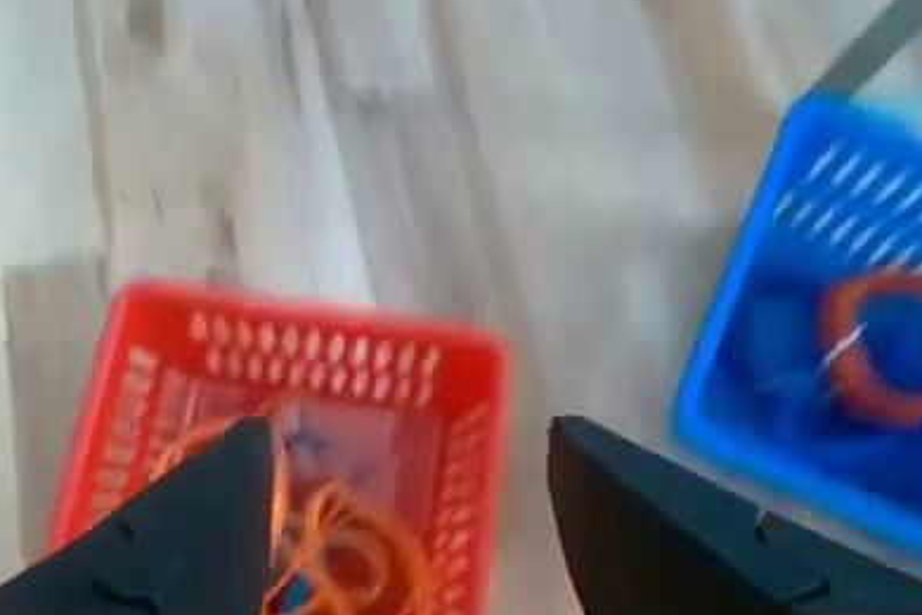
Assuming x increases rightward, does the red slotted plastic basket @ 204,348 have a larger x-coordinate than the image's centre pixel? no
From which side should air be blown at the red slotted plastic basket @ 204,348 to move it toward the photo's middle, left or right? left
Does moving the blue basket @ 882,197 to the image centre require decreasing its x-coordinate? yes
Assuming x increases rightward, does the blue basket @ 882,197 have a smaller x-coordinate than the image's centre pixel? no
